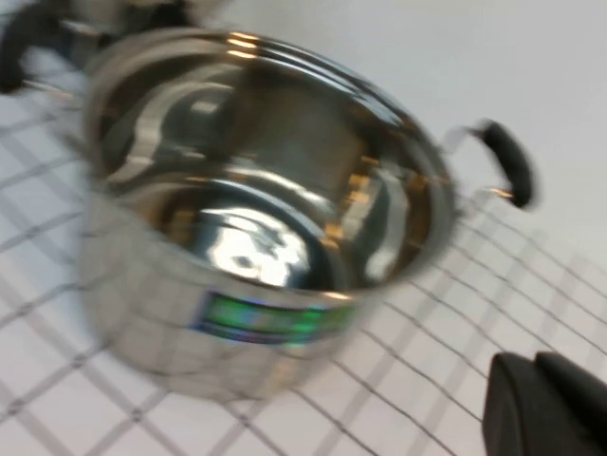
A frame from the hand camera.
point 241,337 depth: 29.4 centimetres
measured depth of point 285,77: 41.7 centimetres
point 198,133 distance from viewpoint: 43.0 centimetres
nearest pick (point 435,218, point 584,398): Point 584,398
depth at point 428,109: 60.0 centimetres
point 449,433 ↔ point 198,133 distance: 27.7 centimetres
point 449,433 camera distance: 39.3 centimetres
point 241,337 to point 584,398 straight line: 21.4 centimetres
